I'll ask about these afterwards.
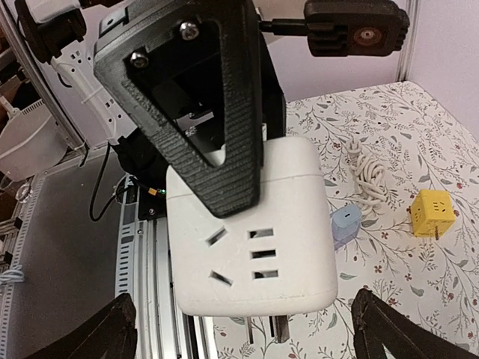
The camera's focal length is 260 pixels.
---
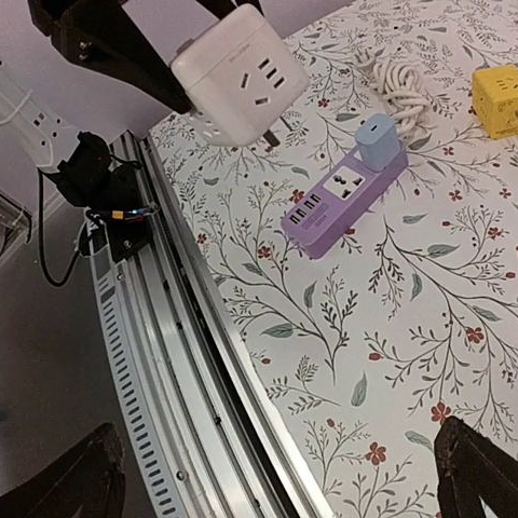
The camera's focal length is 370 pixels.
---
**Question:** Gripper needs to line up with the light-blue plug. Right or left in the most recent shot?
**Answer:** Right

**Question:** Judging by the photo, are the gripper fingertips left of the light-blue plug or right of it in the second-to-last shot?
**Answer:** Left

